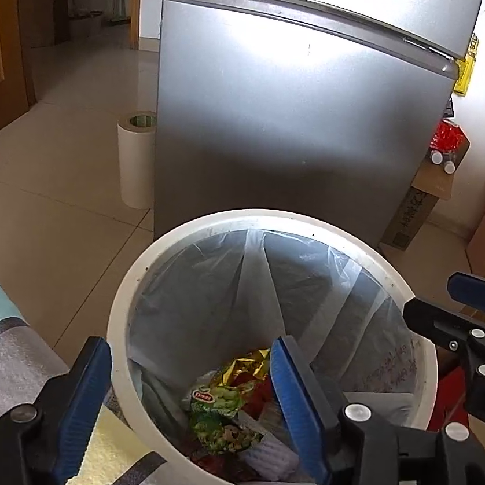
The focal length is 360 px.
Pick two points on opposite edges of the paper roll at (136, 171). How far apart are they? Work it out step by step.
Physical size ≈ 27.0 cm
Opposite edges: (136, 111), (136, 208)
Apparent size = 208 - 111 = 97 px
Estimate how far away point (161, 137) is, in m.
0.657
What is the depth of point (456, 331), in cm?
12.8
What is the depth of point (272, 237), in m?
0.316
